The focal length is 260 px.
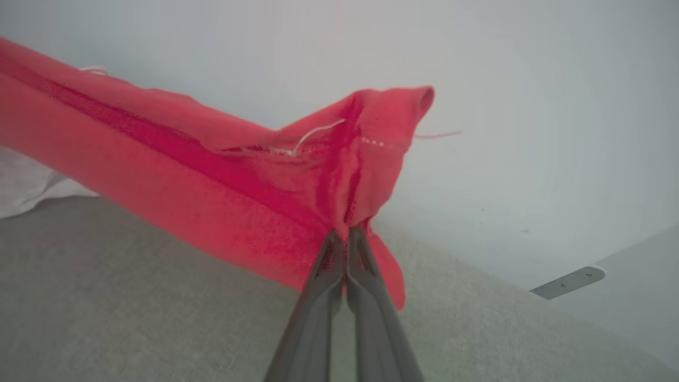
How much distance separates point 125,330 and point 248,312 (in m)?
0.075

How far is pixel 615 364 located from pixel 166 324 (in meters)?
0.391

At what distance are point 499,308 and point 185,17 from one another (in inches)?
19.12

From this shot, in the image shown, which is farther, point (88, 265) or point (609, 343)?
point (609, 343)

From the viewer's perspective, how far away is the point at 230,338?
0.170 metres

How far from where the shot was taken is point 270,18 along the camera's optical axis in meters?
0.297

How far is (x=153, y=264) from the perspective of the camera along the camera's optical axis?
0.616 feet

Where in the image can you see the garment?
[185,175]

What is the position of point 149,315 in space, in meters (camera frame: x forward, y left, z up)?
(0.167, 0.124, -0.081)

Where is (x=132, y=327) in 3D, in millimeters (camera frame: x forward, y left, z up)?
(161, 132, -86)

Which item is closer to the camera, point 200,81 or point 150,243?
point 150,243

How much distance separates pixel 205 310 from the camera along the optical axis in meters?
0.177

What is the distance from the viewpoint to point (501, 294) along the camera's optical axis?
24.8 centimetres

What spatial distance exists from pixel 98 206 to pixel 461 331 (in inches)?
12.51

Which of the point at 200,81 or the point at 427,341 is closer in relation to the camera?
the point at 427,341

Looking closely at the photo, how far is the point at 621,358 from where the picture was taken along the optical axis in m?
0.239

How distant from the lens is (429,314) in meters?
0.216

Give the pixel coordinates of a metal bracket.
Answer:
(569, 281)

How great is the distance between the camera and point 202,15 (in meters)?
0.315
